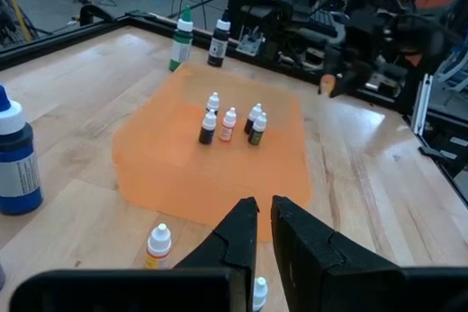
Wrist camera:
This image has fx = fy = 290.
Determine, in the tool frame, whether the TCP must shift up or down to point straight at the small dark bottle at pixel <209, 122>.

Down

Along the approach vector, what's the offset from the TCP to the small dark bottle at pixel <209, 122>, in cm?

27.6 cm

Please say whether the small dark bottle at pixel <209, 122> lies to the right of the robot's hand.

No

